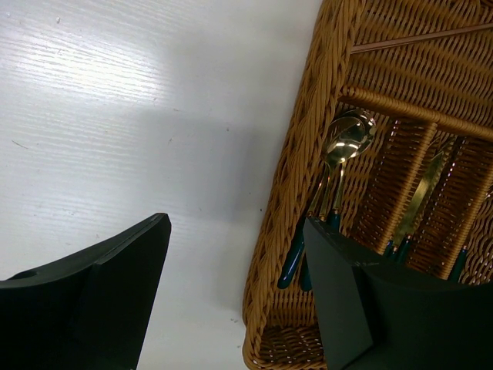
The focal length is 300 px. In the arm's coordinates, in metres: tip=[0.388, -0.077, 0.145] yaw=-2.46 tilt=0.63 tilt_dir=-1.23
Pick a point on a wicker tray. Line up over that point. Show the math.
Wicker tray: at (432, 85)
Going straight down, the gripper lands at: (206, 163)
Error right in the picture ≈ 0.217 m
Error up in the picture ≈ 0.070 m
Picture right, in the arm's axes = (cos(yaw), sin(yaw)) = (cos(-2.46), sin(-2.46)) = (-0.777, -0.630)
Picture up, in the arm's axes = (-sin(yaw), cos(yaw)) = (0.630, -0.777)
Move = error right · picture right + error up · picture up = 0.217 · (-0.777, -0.630) + 0.070 · (0.630, -0.777) = (-0.125, -0.191) m
Target = tip + move = (0.388, -0.077) + (-0.125, -0.191) = (0.263, -0.268) m
Length of the move = √((-0.125)² + (-0.191)²) = 0.228 m
Lined up before moving (within 0.02 m)? 0.228 ≥ 0.02, so no
